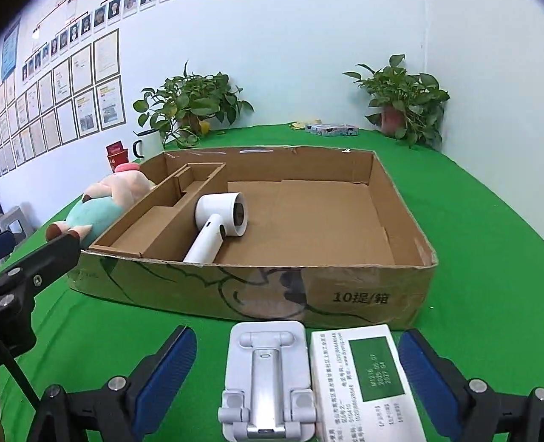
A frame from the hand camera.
sensor-to-box at [337, 295] distance	187 millimeters
white folding phone stand position in the image	[267, 380]
depth of the green label	122 millimeters
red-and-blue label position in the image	not in frame
